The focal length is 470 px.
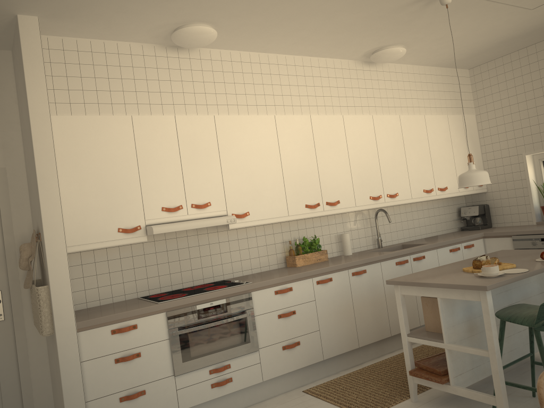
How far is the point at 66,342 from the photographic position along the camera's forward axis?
291 centimetres

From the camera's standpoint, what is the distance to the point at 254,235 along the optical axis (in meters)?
4.38

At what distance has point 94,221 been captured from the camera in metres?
3.33

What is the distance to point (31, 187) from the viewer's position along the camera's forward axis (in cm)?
326

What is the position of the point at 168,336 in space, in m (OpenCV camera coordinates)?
(-0.73, 0.95, 3.30)

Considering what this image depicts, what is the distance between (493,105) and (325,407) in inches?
161

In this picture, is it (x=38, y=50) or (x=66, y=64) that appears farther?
(x=66, y=64)

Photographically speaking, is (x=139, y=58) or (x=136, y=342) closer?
(x=136, y=342)

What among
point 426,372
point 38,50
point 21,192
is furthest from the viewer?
point 21,192

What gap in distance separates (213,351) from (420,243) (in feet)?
8.52

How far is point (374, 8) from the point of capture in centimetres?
362

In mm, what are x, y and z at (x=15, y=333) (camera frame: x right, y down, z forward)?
(-1795, 928, 3292)

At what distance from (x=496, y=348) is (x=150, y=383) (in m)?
2.21

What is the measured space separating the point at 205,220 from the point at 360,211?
6.83ft

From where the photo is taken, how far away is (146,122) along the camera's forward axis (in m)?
3.61

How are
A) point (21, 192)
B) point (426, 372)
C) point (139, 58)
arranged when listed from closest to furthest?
point (426, 372), point (21, 192), point (139, 58)

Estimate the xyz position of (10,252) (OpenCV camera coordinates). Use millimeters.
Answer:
(-1848, 368, 3328)

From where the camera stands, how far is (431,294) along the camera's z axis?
3083 millimetres

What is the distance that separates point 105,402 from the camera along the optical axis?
3041 millimetres

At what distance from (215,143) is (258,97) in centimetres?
62

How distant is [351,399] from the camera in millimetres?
3482

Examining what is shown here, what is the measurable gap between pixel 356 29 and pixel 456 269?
212 cm
